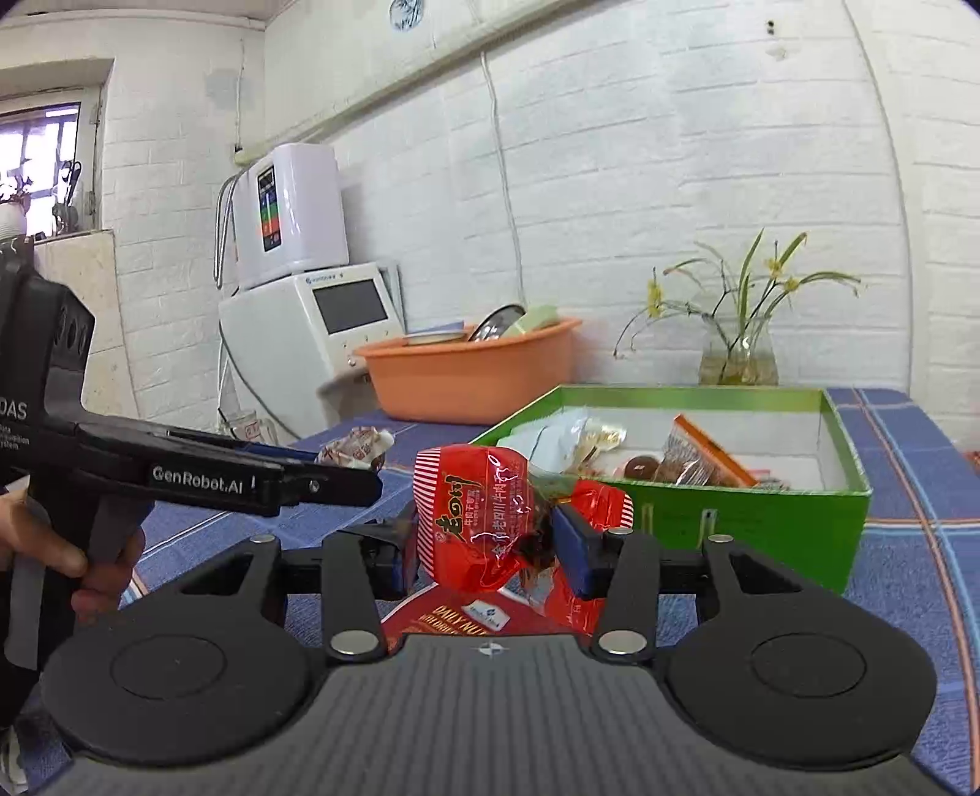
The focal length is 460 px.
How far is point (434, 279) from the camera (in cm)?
91.3
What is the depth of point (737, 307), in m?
0.522
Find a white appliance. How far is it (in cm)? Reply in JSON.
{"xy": [294, 332], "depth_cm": 82.6}
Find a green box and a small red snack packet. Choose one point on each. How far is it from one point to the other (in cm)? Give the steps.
Green box: pixel (808, 526), depth ≈ 19.5 cm
Small red snack packet: pixel (474, 496), depth ≈ 12.6 cm
Difference in the image plane ≈ 17.8 cm
Depth difference = 19.5 − 12.6 = 6.9 cm
Distance = √(difference in the image plane² + depth difference²) = √(17.8² + 6.9²) = 19.1 cm
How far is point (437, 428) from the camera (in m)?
0.643
